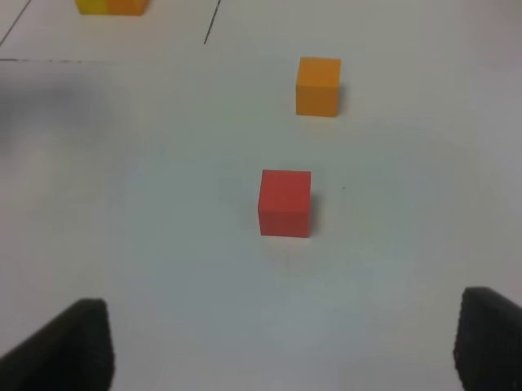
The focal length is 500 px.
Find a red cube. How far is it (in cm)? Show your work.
Location: (283, 207)
Endpoints: (283, 235), (285, 170)
Size in pixels = √((285 - 283)² + (235 - 170)²) = 65 px
Physical size ≈ 5.4 cm
Depth = focal length · physical size / size in pixels = 500 · 5.4 / 65 = 41.5 cm
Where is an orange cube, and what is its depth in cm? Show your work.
Location: (320, 73)
Endpoints: (316, 116), (319, 58)
Size in pixels = √((319 - 316)² + (116 - 58)²) = 58 px
Physical size ≈ 5.5 cm
Depth = focal length · physical size / size in pixels = 500 · 5.5 / 58 = 47.4 cm
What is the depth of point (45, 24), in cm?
60.9
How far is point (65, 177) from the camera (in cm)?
45.9
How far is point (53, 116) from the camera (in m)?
0.507
